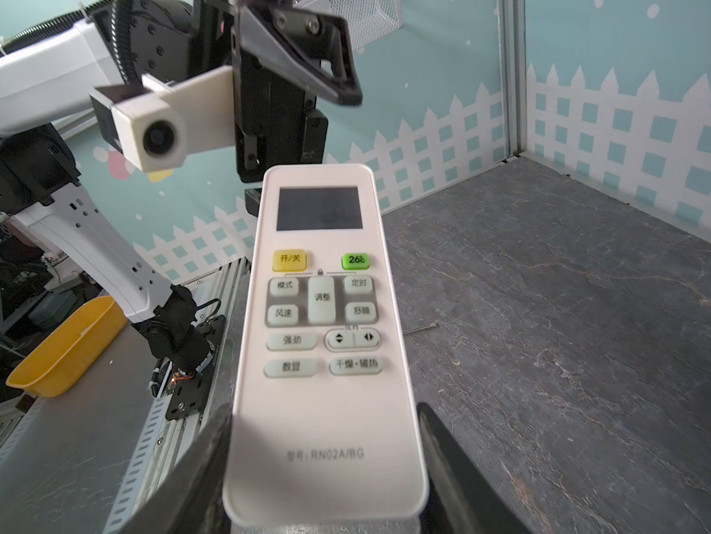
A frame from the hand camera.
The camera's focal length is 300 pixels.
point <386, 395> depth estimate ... 9.4 centimetres
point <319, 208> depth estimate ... 13.1 centimetres
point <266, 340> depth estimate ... 9.8 centimetres
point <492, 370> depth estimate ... 37.4 centimetres
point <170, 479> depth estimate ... 6.6 centimetres
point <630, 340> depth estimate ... 35.3 centimetres
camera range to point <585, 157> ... 58.8 centimetres
